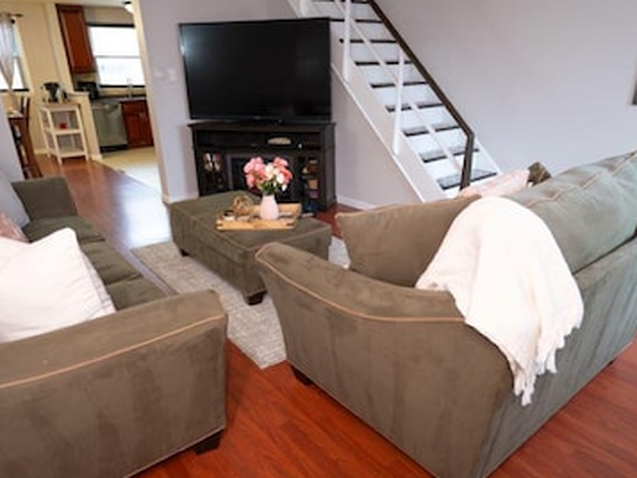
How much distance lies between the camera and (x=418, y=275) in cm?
147

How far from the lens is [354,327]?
4.68ft

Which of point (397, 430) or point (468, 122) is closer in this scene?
point (397, 430)

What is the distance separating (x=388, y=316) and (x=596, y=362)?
3.52ft

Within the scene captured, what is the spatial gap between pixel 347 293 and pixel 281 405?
0.76 meters

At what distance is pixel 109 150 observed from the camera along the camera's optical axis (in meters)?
8.04

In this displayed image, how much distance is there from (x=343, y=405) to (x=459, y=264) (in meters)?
0.90

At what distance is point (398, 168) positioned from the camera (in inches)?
155

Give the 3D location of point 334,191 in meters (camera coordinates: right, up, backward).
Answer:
(0.18, 0.47, -4.62)

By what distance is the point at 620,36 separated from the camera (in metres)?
3.14

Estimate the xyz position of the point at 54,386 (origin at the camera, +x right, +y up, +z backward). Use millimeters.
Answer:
(-655, -370, -1155)

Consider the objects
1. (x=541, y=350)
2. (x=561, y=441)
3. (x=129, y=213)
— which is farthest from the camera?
(x=129, y=213)

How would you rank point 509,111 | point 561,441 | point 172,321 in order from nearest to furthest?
1. point 172,321
2. point 561,441
3. point 509,111

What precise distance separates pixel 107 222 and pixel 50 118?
4.10 m

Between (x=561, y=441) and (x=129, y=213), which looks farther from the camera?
(x=129, y=213)

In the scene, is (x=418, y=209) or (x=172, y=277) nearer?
(x=418, y=209)

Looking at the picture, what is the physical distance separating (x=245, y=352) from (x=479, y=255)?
146cm

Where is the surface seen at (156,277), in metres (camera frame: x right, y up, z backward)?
(-1.07, -0.26, -3.07)

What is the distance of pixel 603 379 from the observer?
2006 millimetres

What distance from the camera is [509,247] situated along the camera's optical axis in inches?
42.8

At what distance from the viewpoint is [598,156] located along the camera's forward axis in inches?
134

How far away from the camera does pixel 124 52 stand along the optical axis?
8484mm

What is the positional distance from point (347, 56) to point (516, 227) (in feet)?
11.1
